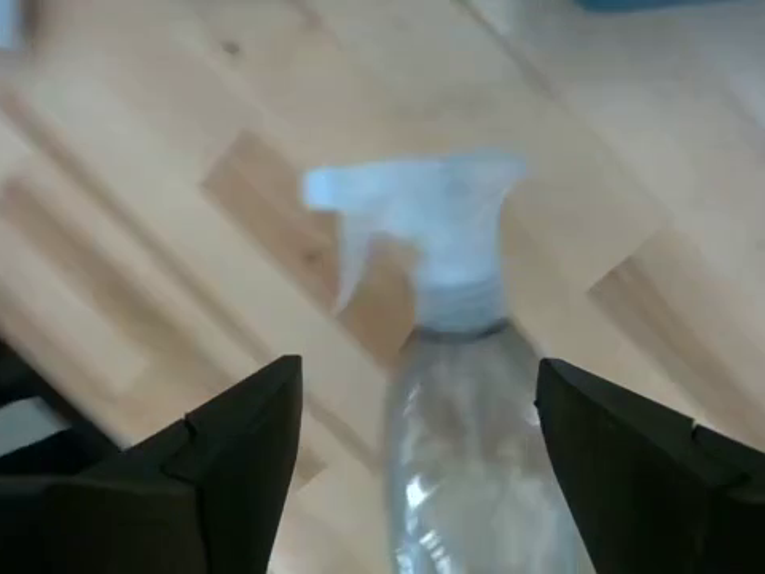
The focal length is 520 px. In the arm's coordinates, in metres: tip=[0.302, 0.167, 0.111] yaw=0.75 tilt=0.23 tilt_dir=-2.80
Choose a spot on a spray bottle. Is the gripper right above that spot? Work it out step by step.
Spray bottle: at (445, 447)
Where the gripper would land: (457, 259)
Error right in the picture ~ -0.001 m
Error up in the picture ~ -0.083 m
Picture right, in the arm's axes = (cos(yaw), sin(yaw)) = (cos(0.75), sin(0.75)) = (0.732, 0.682)
Picture up, in the arm's axes = (-sin(yaw), cos(yaw)) = (-0.682, 0.732)
Move = error right * picture right + error up * picture up = -0.001 * (0.732, 0.682) + (-0.083) * (-0.682, 0.732) = (0.056, -0.061) m
Goal = tip + move = (0.302, 0.167) + (0.056, -0.061) = (0.358, 0.106) m
Distance to move = sqrt(0.056**2 + (-0.061)**2) = 0.083 m
Lined up (within 0.02 m)? 0.083 >= 0.02, so no
